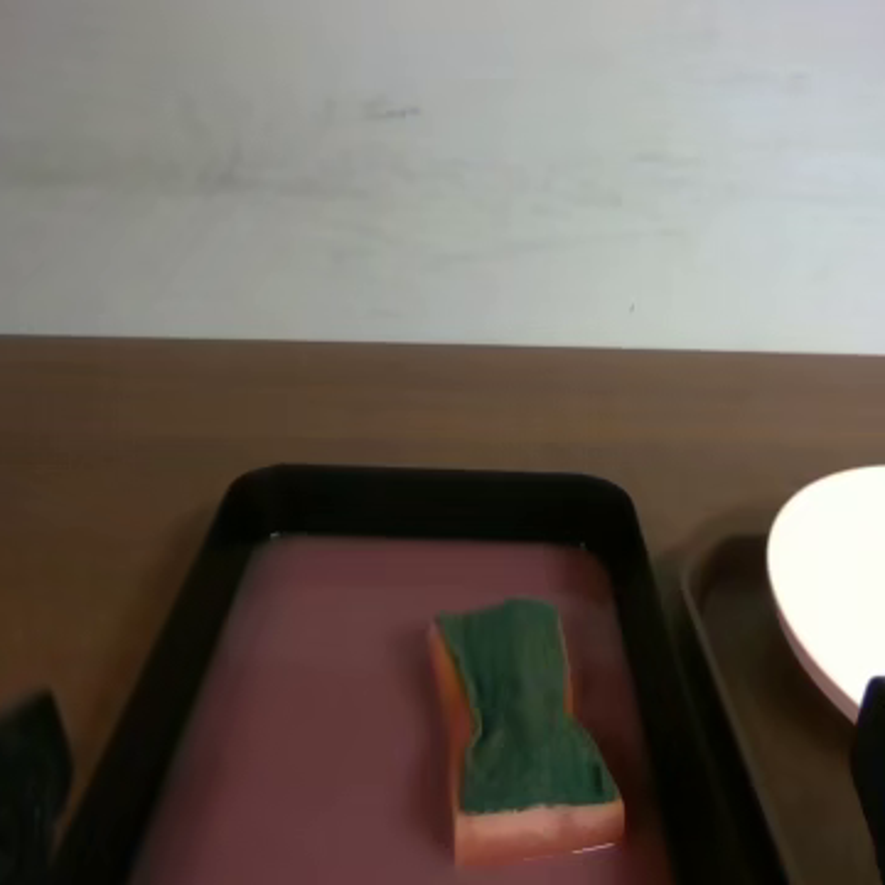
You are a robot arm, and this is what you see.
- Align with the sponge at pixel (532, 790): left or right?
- Right
